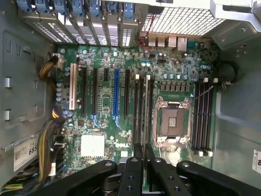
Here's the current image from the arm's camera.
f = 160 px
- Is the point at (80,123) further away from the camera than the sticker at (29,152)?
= yes
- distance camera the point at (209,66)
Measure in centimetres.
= 32.0
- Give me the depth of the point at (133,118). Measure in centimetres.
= 31.7
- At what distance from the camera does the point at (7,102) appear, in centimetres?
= 18.6
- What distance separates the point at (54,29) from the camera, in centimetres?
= 23.1
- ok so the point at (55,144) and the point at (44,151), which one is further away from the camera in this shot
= point at (55,144)
